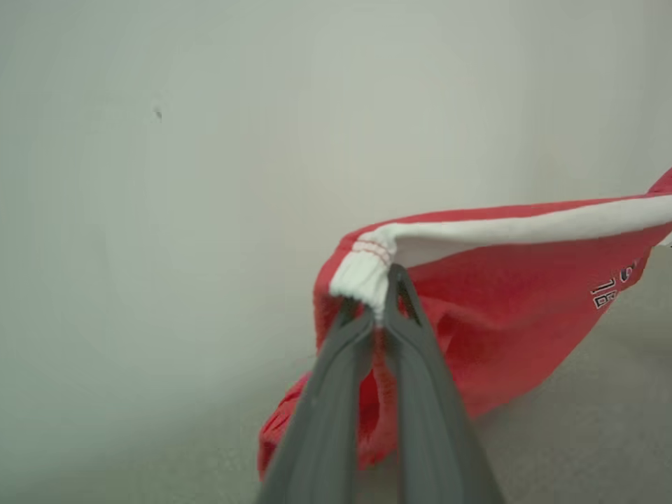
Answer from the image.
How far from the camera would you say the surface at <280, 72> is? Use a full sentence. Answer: The surface at <280, 72> appears at a camera distance of 357mm.
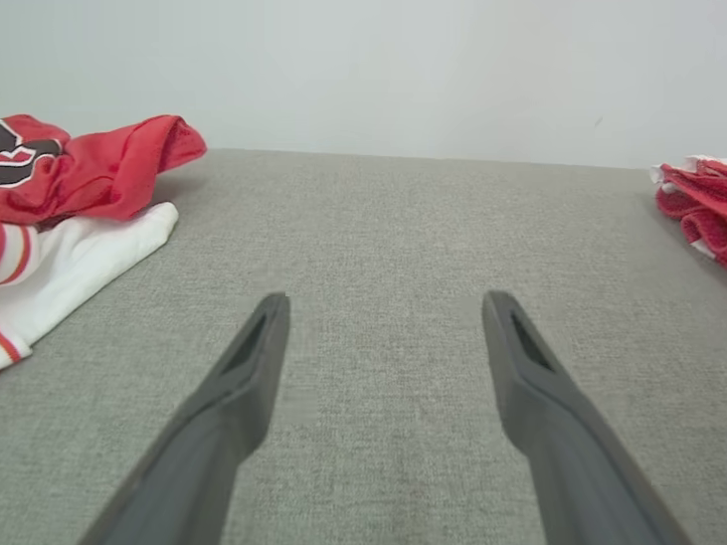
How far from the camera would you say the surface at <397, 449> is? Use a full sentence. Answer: The surface at <397, 449> appears at a camera distance of 179mm.
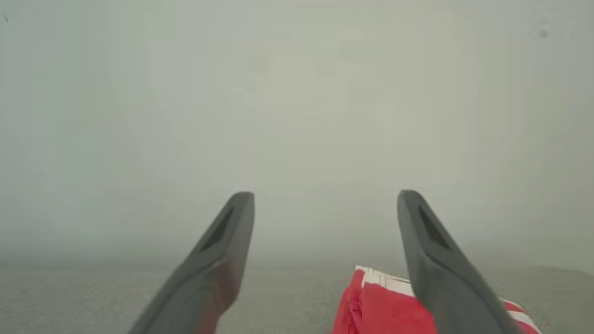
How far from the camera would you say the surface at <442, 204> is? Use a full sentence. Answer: The surface at <442, 204> appears at a camera distance of 446mm.
